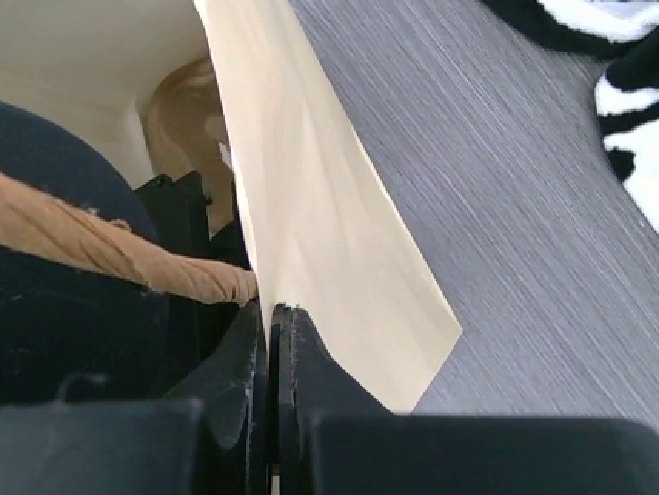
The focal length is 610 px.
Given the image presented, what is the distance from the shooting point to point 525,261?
0.40m

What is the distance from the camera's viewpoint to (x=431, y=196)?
15.81 inches

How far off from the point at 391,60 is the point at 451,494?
0.40 meters

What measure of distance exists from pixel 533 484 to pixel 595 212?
410mm

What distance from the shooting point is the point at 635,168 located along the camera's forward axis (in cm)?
39.7

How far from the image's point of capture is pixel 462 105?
41.0 cm

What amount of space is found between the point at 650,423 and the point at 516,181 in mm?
176

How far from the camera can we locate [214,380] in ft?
0.31

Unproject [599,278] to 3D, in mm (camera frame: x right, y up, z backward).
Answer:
(175, -20, -403)

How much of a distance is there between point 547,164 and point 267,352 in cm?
34.4

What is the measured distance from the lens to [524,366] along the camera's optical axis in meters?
0.39

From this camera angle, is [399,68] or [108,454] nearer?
[108,454]

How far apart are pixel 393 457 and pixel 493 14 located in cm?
43.5

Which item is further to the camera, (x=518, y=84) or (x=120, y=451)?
(x=518, y=84)

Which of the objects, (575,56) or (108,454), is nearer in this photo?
(108,454)

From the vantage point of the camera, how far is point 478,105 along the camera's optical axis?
1.346 feet

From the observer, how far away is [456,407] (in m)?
0.39

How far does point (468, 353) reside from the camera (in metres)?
0.39

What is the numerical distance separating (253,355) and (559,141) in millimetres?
359

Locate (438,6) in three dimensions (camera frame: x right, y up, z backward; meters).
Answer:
(0.074, 0.164, -0.416)

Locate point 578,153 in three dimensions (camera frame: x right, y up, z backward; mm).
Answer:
(165, 62, -411)
